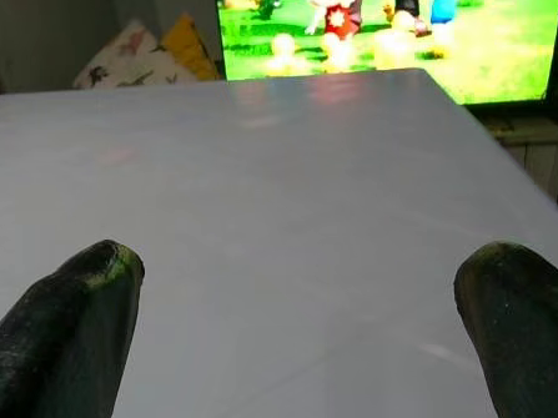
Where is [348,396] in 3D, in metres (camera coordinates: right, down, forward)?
(0.031, 0.082, 0.219)

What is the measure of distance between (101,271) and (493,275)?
68 millimetres

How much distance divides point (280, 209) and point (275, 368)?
177mm

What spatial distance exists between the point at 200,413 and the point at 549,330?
17.4cm

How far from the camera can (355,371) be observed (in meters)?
0.23

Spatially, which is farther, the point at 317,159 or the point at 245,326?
the point at 317,159

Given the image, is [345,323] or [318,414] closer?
[318,414]

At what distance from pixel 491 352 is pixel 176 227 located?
1.020 ft

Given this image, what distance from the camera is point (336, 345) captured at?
0.25m

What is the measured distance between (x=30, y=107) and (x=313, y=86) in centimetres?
48.6

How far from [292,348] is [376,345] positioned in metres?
0.04

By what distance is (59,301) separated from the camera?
0.07m

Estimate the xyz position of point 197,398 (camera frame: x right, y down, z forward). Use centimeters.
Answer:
(-3.7, 8.6, 22.2)

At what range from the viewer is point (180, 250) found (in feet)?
1.14

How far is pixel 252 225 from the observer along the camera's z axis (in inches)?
14.78

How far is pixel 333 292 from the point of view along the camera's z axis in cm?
29.1

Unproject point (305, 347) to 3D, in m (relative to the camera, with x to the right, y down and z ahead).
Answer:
(0.013, 0.069, 0.249)

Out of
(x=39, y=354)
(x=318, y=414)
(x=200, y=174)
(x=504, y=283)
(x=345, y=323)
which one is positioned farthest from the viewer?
(x=200, y=174)

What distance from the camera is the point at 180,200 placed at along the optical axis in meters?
0.42

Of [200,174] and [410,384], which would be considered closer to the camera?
[410,384]

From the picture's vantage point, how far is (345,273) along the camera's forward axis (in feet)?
1.01

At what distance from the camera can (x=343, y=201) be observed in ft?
1.32

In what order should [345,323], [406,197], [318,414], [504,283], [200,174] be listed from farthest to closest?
[200,174] → [406,197] → [345,323] → [318,414] → [504,283]
